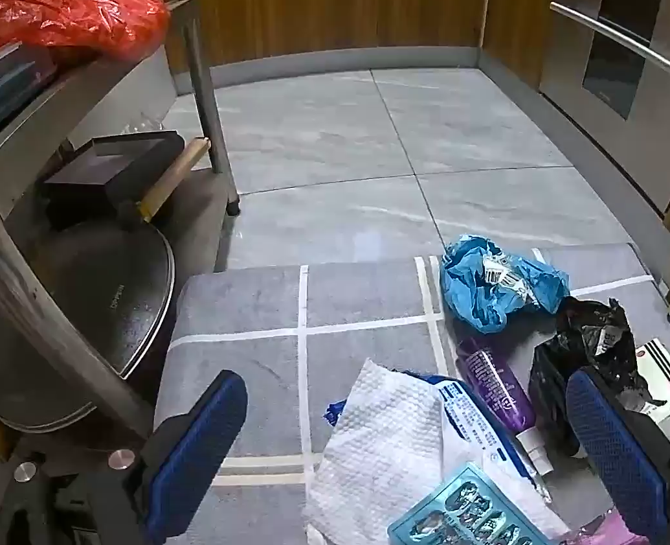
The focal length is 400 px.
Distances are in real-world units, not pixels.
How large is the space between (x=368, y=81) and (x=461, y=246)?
1160 mm

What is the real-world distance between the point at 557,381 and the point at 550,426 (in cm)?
4.3

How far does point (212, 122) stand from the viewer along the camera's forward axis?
0.690 m

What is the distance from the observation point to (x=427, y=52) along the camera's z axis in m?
1.345

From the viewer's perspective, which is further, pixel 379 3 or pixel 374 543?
pixel 379 3

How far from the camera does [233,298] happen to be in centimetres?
38.4

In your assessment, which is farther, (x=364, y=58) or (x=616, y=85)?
(x=364, y=58)

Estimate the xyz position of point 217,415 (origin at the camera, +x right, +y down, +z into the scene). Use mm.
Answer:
(-30, 35, 93)

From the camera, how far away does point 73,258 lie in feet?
1.486

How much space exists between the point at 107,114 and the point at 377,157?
740 mm

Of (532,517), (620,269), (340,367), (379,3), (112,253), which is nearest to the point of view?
(532,517)

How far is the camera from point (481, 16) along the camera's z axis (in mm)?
1222

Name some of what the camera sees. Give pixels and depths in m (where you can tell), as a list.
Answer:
- tiled floor [344,151]: 0.987 m
- shelf rack [7,164]

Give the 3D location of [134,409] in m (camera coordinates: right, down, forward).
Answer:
(-0.187, 0.122, 0.316)

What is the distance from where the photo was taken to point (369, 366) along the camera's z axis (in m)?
0.253

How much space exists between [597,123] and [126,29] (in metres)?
0.946

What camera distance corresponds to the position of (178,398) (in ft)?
1.036

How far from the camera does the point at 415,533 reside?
19.0 cm
